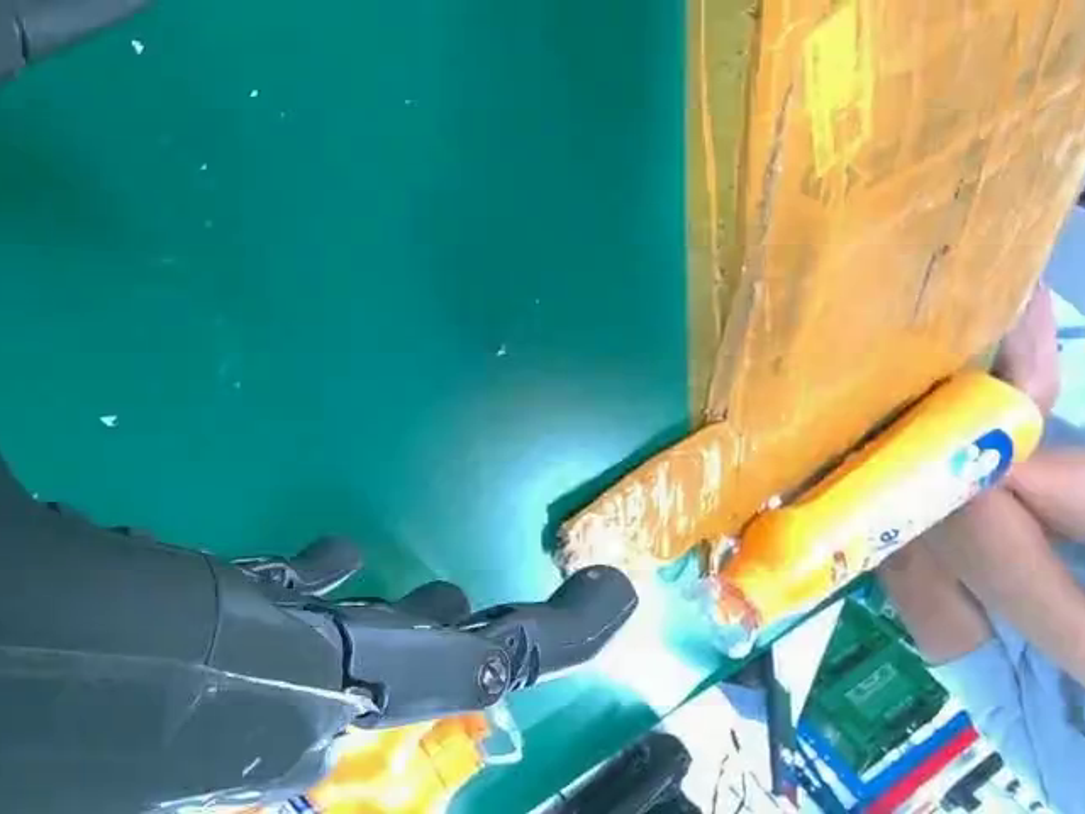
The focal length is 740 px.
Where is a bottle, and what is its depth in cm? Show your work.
Pixel: (941, 453)
Edges: (707, 613), (1024, 395)
Apparent span = √((1024 - 707)² + (613 - 395)²) = 385 px
True span ≈ 27.6 cm
Distance = focal length · true span / apparent span = 740 · 27.6 / 385 = 53.0 cm
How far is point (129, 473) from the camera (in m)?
0.26
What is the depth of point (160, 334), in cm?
23.8
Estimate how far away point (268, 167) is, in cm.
22.3
